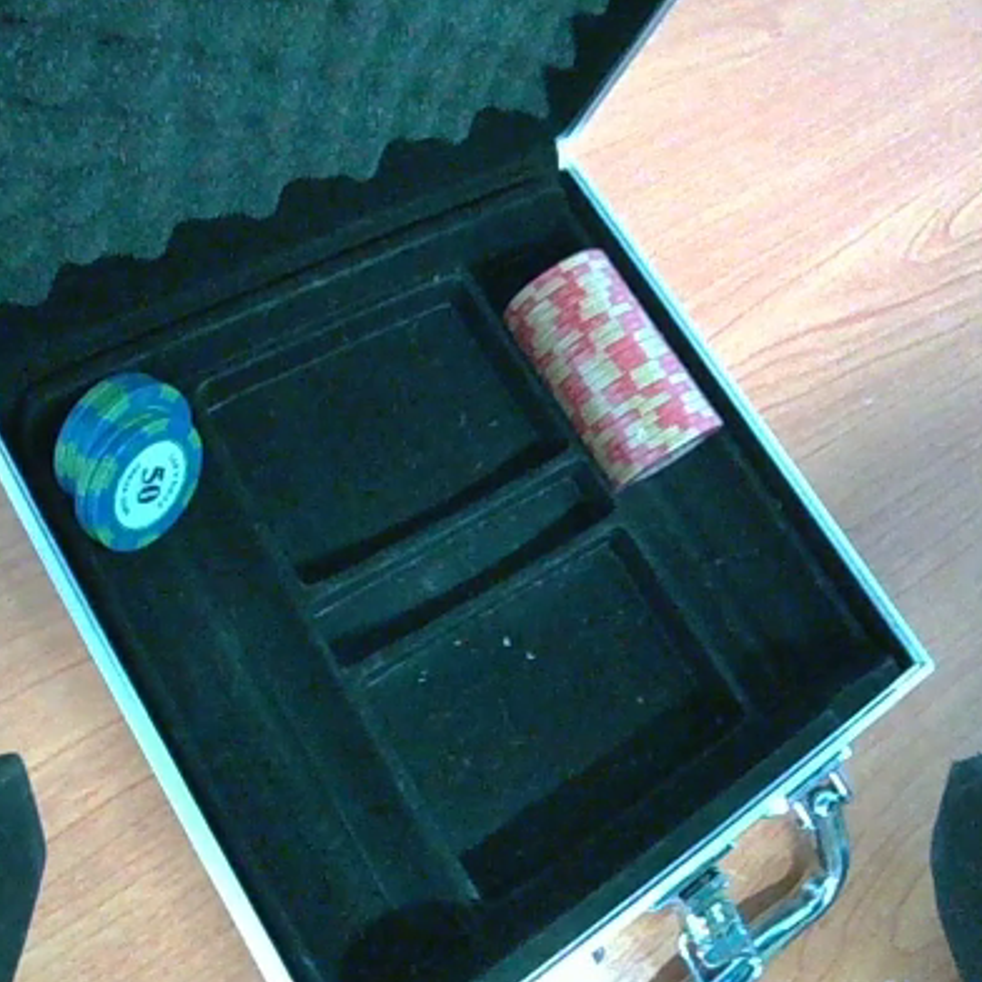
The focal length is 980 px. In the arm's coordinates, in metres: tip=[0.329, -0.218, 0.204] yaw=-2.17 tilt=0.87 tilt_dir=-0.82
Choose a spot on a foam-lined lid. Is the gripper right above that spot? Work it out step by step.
Foam-lined lid: pixel (63, 58)
Going straight down, the gripper lands at: (318, 860)
Offset right in the picture ≈ -0.067 m
Offset up in the picture ≈ 0.135 m
Picture right, in the arm's axes = (cos(yaw), sin(yaw)) = (cos(-2.17), sin(-2.17)) = (-0.564, -0.826)
Picture up, in the arm's axes = (-sin(yaw), cos(yaw)) = (0.826, -0.564)
Move = offset right · picture right + offset up · picture up = -0.067 · (-0.564, -0.826) + 0.135 · (0.826, -0.564) = (0.149, -0.021) m
Target = tip + move = (0.329, -0.218) + (0.149, -0.021) = (0.478, -0.239) m
Distance to move = √(0.149² + (-0.021)²) = 0.150 m
Lined up (within 0.02 m)? 0.150 ≥ 0.02, so no
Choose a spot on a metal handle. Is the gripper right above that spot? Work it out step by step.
Metal handle: pixel (725, 948)
Going straight down, the gripper lands at: (318, 860)
Offset right in the picture ≈ 0.110 m
Offset up in the picture ≈ -0.022 m
Picture right, in the arm's axes = (cos(yaw), sin(yaw)) = (cos(-2.17), sin(-2.17)) = (-0.564, -0.826)
Picture up, in the arm's axes = (-sin(yaw), cos(yaw)) = (0.826, -0.564)
Move = offset right · picture right + offset up · picture up = 0.110 · (-0.564, -0.826) + (-0.022) · (0.826, -0.564) = (-0.080, -0.078) m
Target = tip + move = (0.329, -0.218) + (-0.080, -0.078) = (0.249, -0.296) m
Distance to move = √((-0.080)² + (-0.078)²) = 0.112 m
Lined up (within 0.02 m)? 0.112 ≥ 0.02, so no
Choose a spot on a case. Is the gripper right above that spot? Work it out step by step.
Case: pixel (464, 702)
Going straight down, the gripper lands at: (318, 860)
Offset right in the picture ≈ 0.040 m
Offset up in the picture ≈ 0.044 m
Picture right, in the arm's axes = (cos(yaw), sin(yaw)) = (cos(-2.17), sin(-2.17)) = (-0.564, -0.826)
Picture up, in the arm's axes = (-sin(yaw), cos(yaw)) = (0.826, -0.564)
Move = offset right · picture right + offset up · picture up = 0.040 · (-0.564, -0.826) + 0.044 · (0.826, -0.564) = (0.014, -0.058) m
Target = tip + move = (0.329, -0.218) + (0.014, -0.058) = (0.343, -0.276) m
Distance to move = √(0.014² + (-0.058)²) = 0.060 m
Lined up (within 0.02 m)? 0.060 ≥ 0.02, so no
